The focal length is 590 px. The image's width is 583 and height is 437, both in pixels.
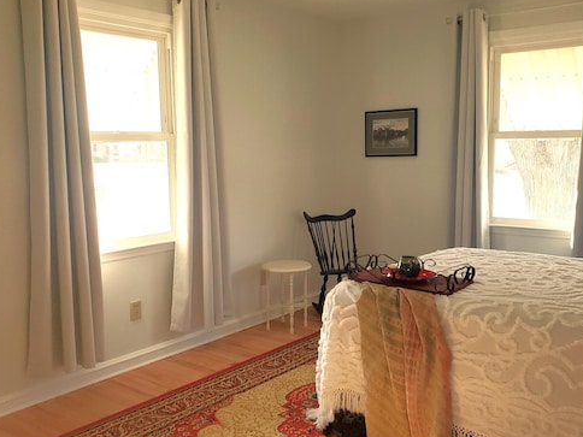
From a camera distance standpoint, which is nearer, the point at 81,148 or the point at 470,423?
the point at 470,423

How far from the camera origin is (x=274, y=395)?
3.17m

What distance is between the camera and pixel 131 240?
370 centimetres

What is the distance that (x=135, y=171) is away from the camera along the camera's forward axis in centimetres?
373

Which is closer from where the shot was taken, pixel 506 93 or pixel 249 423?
pixel 249 423

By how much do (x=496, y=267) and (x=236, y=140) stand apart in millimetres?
2153

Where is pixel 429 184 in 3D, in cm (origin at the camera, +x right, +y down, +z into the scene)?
(111, -27, 467)

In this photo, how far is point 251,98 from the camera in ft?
14.3

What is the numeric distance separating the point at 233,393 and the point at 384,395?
45.4 inches

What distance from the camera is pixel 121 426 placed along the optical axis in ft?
9.40

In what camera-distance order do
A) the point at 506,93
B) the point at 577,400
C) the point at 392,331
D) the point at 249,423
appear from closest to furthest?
the point at 577,400
the point at 392,331
the point at 249,423
the point at 506,93

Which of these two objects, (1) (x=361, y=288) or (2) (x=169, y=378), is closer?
(1) (x=361, y=288)

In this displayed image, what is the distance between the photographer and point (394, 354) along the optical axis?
232 cm

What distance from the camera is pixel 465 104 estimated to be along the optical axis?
426 centimetres

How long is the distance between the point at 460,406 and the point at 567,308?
21.5 inches

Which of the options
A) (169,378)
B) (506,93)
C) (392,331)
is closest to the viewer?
(392,331)

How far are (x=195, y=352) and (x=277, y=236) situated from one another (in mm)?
1182

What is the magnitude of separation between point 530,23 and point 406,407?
305 cm

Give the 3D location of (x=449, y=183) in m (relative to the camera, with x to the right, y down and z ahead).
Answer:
(1.21, -0.27, 4.45)

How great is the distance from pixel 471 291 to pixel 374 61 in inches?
117

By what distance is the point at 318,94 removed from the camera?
504 centimetres

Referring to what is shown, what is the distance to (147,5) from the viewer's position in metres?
3.66

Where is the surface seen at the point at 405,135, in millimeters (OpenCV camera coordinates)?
(930, -677, 4770)
